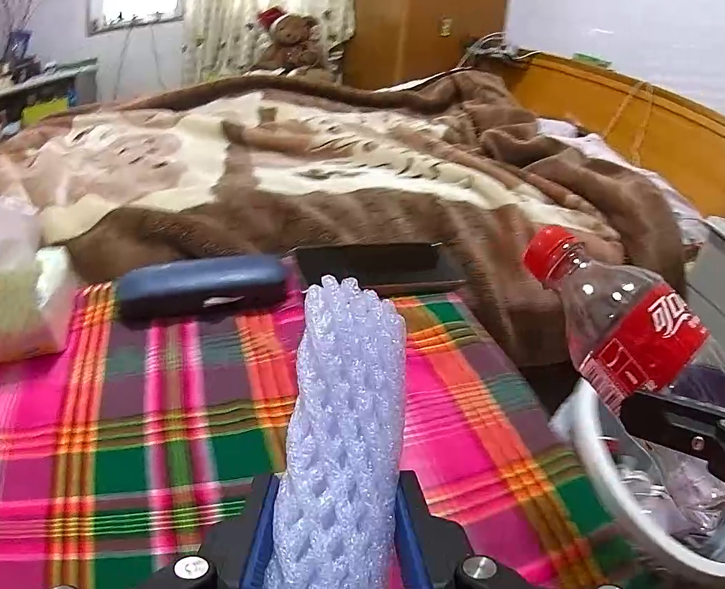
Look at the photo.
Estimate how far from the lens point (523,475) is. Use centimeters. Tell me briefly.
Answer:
The camera sees point (523,475) at a depth of 24.5cm.
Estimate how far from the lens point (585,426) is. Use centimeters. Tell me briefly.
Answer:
The camera sees point (585,426) at a depth of 28.0cm.
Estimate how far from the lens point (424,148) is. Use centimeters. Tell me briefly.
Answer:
The camera sees point (424,148) at a depth of 108.8cm.
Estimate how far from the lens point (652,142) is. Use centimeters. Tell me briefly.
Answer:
The camera sees point (652,142) at a depth of 112.5cm.
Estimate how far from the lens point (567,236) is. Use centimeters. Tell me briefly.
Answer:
The camera sees point (567,236) at a depth of 19.6cm.
